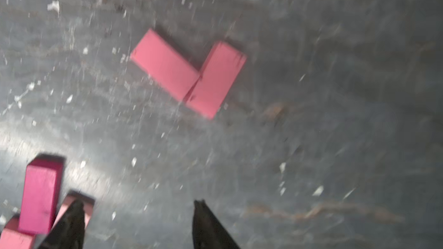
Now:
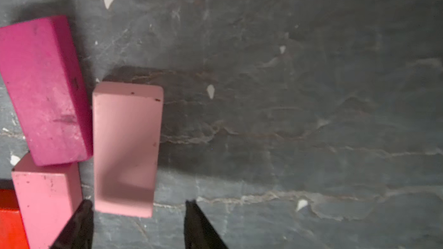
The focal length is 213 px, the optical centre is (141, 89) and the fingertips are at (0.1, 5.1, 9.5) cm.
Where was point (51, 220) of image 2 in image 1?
out of view
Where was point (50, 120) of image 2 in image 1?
[37, 210]
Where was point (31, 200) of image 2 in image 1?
[5, 248]
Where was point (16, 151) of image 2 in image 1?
[5, 214]
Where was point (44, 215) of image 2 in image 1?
out of view
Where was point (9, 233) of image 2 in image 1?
out of view
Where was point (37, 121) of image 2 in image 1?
[30, 208]
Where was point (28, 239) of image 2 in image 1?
out of view
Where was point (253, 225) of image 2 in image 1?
out of view
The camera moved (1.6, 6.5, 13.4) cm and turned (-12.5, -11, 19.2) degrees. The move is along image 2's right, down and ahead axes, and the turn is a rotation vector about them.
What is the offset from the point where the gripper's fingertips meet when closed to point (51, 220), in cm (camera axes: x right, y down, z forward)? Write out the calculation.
In image 1: out of view, so can't triangulate
Depth by eye ≈ 11.2 cm
Right of the camera ≈ -4.8 cm
Down from the camera ≈ 6.4 cm
Offset = (right, down, depth) - fingertips = (-4.8, 6.4, 11.2) - (0.1, 5.1, 9.5) = (-4.9, 1.3, 1.7) cm
Would closing now pinch that exact spot? no
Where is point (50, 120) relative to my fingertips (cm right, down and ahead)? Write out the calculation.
In image 1: (37, 210)
Lens distortion: small, but non-square pixels can throw off triangulation
Depth by eye ≈ 9.3 cm
Right of the camera = (x - centre x) * depth / focal length = (50 - 141) * 9.3 / 213 = -4.0 cm
Down from the camera = (y - centre y) * depth / focal length = (120 - 89) * 9.3 / 213 = 1.4 cm
Offset = (right, down, depth) - fingertips = (-4.0, 1.4, 9.3) - (0.1, 5.1, 9.5) = (-4.1, -3.7, -0.2) cm
Would closing now pinch that exact spot? no
